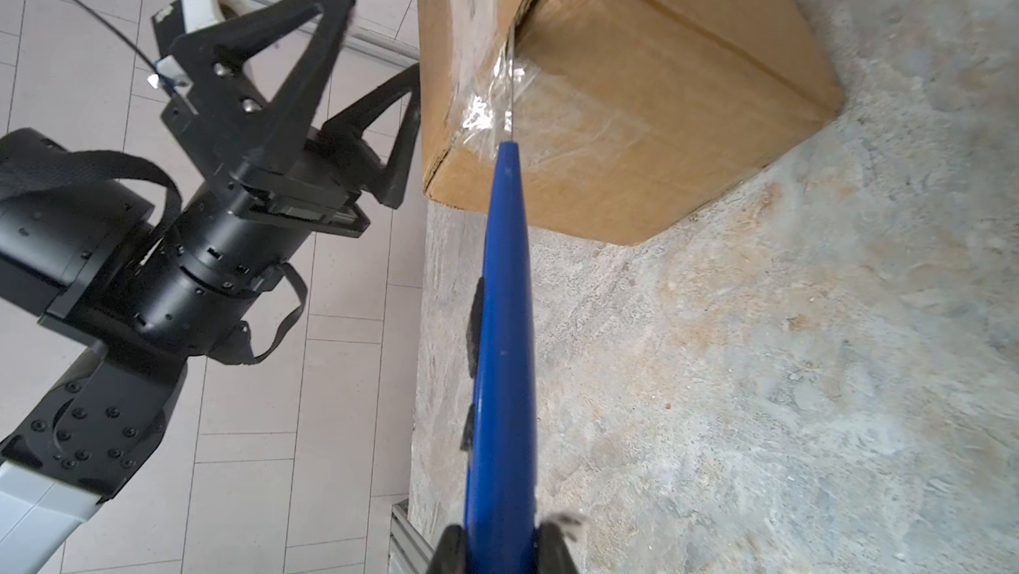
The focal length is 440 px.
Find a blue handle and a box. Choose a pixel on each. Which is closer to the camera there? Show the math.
Blue handle: pixel (504, 439), depth ≈ 8.5 cm
Box: pixel (671, 76), depth ≈ 16.9 cm
Comparison: 8.5 < 16.9
Closer to the camera: blue handle
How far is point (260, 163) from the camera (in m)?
0.187
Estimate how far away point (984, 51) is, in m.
0.164
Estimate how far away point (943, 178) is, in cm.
17.1
